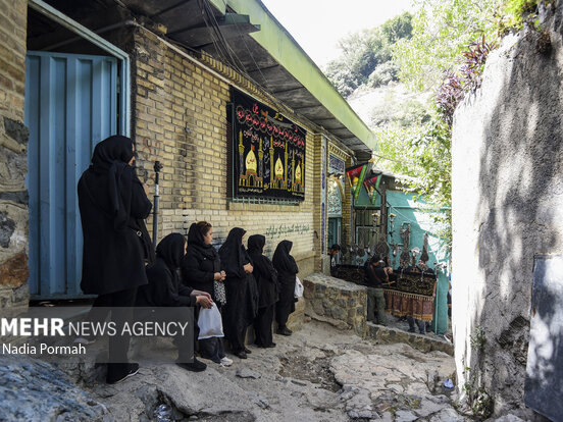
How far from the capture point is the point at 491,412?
2759mm

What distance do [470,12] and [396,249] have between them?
24.8 feet

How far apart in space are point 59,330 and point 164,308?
800 mm

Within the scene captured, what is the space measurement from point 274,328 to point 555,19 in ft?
17.8

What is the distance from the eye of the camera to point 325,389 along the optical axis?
4.27 m

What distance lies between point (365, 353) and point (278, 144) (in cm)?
385

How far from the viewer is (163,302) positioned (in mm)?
3318

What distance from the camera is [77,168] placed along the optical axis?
3.44 m

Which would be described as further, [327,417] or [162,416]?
[327,417]

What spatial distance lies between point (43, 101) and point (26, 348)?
209 centimetres

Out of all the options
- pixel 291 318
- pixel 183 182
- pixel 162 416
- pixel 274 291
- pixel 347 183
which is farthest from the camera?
pixel 347 183

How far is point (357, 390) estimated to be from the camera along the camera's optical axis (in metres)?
3.91

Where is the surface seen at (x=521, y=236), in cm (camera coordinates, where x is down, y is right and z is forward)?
(18, 163, 255)

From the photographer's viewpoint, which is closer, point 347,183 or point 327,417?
point 327,417

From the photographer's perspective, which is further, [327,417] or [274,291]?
[274,291]

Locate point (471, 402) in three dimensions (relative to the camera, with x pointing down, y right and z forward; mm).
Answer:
(1568, 1559, 3087)

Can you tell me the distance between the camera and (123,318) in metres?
2.73

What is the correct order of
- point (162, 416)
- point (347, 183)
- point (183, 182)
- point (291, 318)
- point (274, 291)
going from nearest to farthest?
point (162, 416)
point (183, 182)
point (274, 291)
point (291, 318)
point (347, 183)

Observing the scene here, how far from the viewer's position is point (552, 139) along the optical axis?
2251 millimetres

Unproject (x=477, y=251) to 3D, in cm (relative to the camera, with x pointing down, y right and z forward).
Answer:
(36, 174, 334)

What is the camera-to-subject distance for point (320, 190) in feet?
29.4

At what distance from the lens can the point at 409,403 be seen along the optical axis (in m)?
3.53

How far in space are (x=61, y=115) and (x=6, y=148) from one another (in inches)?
52.2
